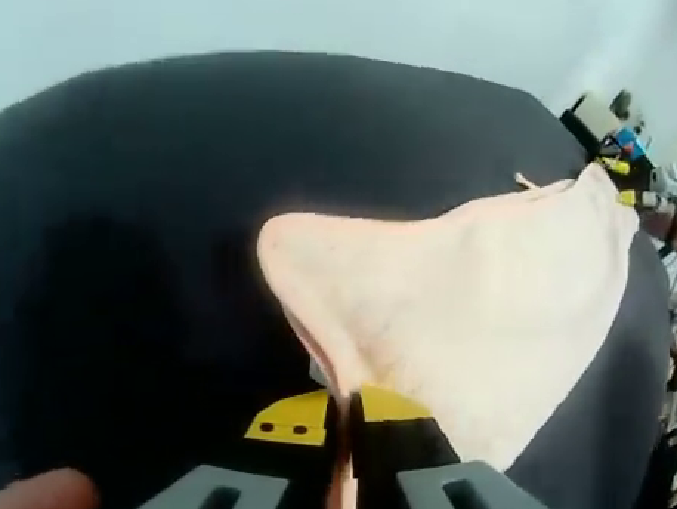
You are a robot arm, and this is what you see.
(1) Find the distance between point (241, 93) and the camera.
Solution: Roughly 19.3 cm
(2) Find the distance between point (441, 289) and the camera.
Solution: Roughly 15.9 cm
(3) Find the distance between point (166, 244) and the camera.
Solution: Roughly 12.1 cm
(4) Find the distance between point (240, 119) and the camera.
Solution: Roughly 17.7 cm
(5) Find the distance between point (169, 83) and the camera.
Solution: Roughly 18.2 cm
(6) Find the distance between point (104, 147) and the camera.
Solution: Roughly 13.4 cm
